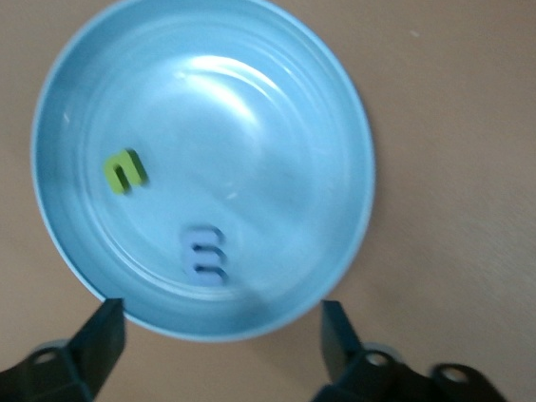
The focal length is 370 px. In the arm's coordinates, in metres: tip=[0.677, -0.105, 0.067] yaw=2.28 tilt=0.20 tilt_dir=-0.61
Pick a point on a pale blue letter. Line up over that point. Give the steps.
Pale blue letter: pixel (201, 254)
Going straight down, the gripper lands at: (248, 271)
Gap right in the picture ≈ -0.029 m
Gap up in the picture ≈ 0.009 m
Picture right, in the arm's axes = (cos(yaw), sin(yaw)) = (cos(2.28), sin(2.28)) = (-0.651, 0.759)
Picture up, in the arm's axes = (-sin(yaw), cos(yaw)) = (-0.759, -0.651)
Move = gap right * picture right + gap up * picture up = -0.029 * (-0.651, 0.759) + 0.009 * (-0.759, -0.651) = (0.012, -0.028) m
Goal = tip + move = (0.677, -0.105) + (0.012, -0.028) = (0.689, -0.133) m
Distance to move = sqrt(0.012^2 + (-0.028)^2) = 0.030 m
Lined up already (within 0.02 m)? 0.030 >= 0.02, so no
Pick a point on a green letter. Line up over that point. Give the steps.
Green letter: pixel (124, 170)
Going straight down, the gripper lands at: (248, 271)
Gap right in the picture ≈ -0.076 m
Gap up in the picture ≈ 0.062 m
Picture right, in the arm's axes = (cos(yaw), sin(yaw)) = (cos(2.28), sin(2.28)) = (-0.651, 0.759)
Picture up, in the arm's axes = (-sin(yaw), cos(yaw)) = (-0.759, -0.651)
Move = gap right * picture right + gap up * picture up = -0.076 * (-0.651, 0.759) + 0.062 * (-0.759, -0.651) = (0.002, -0.098) m
Goal = tip + move = (0.677, -0.105) + (0.002, -0.098) = (0.679, -0.203) m
Distance to move = sqrt(0.002^2 + (-0.098)^2) = 0.098 m
Lined up already (within 0.02 m)? 0.098 >= 0.02, so no
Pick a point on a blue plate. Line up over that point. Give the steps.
Blue plate: pixel (337, 124)
Going straight down, the gripper lands at: (248, 271)
Gap right in the picture ≈ 0.052 m
Gap up in the picture ≈ 0.087 m
Picture right, in the arm's axes = (cos(yaw), sin(yaw)) = (cos(2.28), sin(2.28)) = (-0.651, 0.759)
Picture up, in the arm's axes = (-sin(yaw), cos(yaw)) = (-0.759, -0.651)
Move = gap right * picture right + gap up * picture up = 0.052 * (-0.651, 0.759) + 0.087 * (-0.759, -0.651) = (-0.100, -0.017) m
Goal = tip + move = (0.677, -0.105) + (-0.100, -0.017) = (0.577, -0.122) m
Distance to move = sqrt((-0.100)^2 + (-0.017)^2) = 0.101 m
Lined up already (within 0.02 m)? 0.101 >= 0.02, so no
